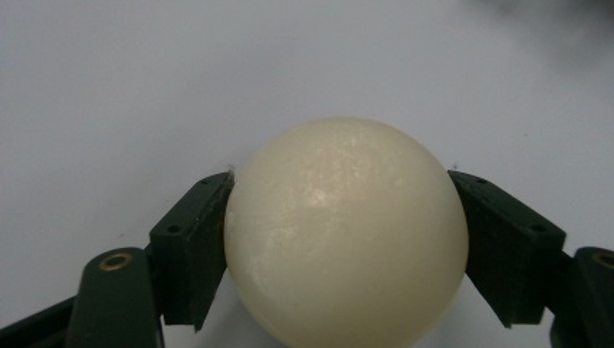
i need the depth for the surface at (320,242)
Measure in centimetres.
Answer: 7.2 centimetres
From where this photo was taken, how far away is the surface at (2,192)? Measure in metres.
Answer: 0.125 metres
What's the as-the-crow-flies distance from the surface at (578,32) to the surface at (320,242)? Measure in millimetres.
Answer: 191 millimetres
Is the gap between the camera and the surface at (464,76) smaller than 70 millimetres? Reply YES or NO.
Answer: NO
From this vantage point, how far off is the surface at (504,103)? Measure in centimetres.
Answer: 14.6 centimetres
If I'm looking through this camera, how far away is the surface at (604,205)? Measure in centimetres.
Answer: 12.7 centimetres
